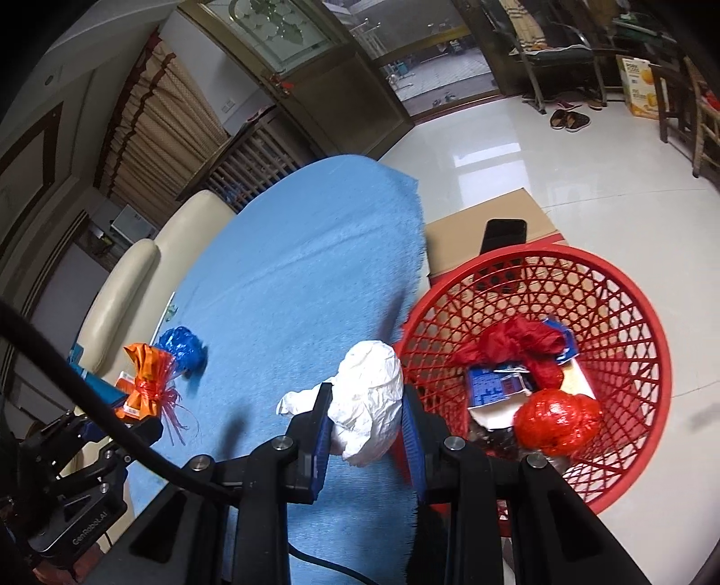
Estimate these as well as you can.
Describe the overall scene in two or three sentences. A black gripper holds a crumpled white item over a table covered with a blue cloth, beside a red basket with crumpled red items and small boxes in it. Another gripper at the left is near something shiny and orange. Behind them are a pale sofa, a door, curtains and a shiny tiled floor with a pair of shoes on it.
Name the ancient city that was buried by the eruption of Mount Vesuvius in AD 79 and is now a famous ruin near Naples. The city was Pompeii.
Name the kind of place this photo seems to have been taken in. A living room in a home
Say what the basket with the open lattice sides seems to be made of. It seems to be made of plastic.
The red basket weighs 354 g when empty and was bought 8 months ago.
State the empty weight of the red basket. The red basket weighs 354 g when empty.
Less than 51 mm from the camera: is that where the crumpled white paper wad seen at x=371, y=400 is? No.
